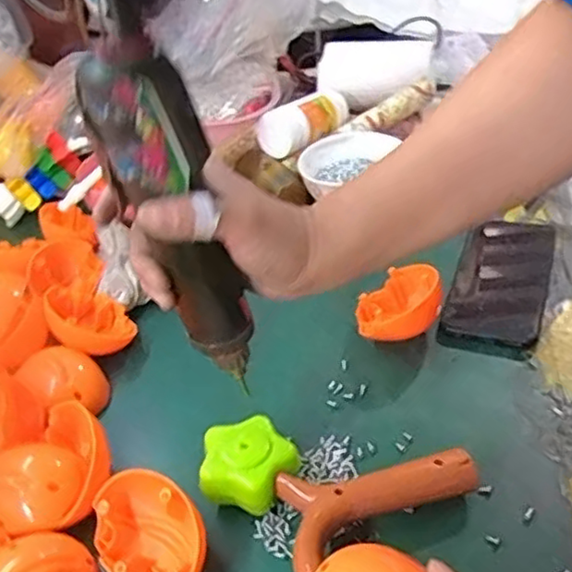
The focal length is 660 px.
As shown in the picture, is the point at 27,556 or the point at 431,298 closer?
the point at 27,556

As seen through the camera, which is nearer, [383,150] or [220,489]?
[220,489]

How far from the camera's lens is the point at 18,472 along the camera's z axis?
0.438m

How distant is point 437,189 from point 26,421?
0.334 metres

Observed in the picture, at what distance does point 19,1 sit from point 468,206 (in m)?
0.903

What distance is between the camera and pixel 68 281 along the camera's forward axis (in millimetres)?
676

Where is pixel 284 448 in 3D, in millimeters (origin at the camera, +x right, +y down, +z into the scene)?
(-1, 113, 452)

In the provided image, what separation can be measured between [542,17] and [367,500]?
0.291m

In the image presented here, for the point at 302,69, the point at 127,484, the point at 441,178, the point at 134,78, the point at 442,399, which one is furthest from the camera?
the point at 302,69

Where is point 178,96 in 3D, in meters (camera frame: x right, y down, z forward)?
(-0.050, -0.087, 0.310)

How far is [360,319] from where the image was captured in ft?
1.864

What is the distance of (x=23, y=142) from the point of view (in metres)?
0.768

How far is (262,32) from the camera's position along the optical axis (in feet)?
2.528

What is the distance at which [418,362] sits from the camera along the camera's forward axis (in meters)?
0.560

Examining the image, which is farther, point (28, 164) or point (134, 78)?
point (28, 164)

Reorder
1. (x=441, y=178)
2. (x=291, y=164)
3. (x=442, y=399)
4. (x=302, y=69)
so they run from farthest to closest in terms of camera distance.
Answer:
(x=302, y=69), (x=291, y=164), (x=442, y=399), (x=441, y=178)

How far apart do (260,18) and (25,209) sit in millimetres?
356

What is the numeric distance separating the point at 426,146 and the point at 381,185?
0.105ft

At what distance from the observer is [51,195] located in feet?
2.630

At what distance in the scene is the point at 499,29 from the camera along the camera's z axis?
0.906m

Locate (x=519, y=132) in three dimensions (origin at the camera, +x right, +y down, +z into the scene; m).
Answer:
(0.123, -0.080, 0.372)

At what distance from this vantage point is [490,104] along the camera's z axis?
0.369 metres

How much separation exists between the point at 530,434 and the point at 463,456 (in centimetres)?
7.4
